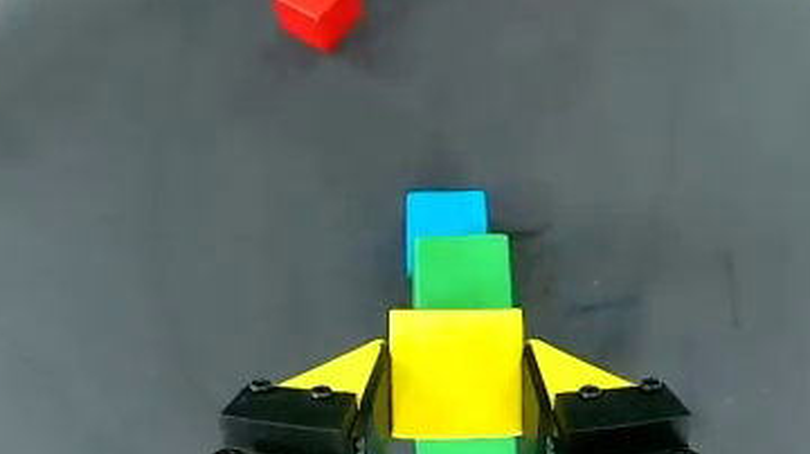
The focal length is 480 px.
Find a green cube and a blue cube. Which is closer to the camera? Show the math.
Green cube: pixel (462, 270), depth ≈ 14.2 cm
Blue cube: pixel (430, 212), depth ≈ 17.6 cm
Compare the depths: 14.2 < 17.6
Closer: green cube
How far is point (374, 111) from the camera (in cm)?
21.6
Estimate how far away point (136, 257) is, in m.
0.179
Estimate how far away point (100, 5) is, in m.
0.213
